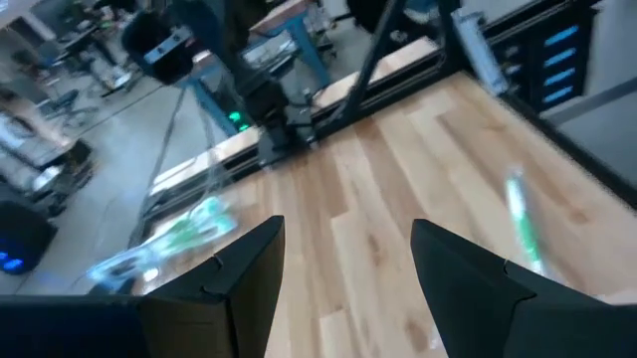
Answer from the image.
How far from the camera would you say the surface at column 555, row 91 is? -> 0.64 meters or so.
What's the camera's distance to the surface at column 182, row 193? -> Roughly 0.72 meters from the viewpoint.
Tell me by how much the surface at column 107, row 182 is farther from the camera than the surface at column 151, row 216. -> About 2.56 meters.
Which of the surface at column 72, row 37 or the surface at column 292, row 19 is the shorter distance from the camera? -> The surface at column 292, row 19 is the nearer one.
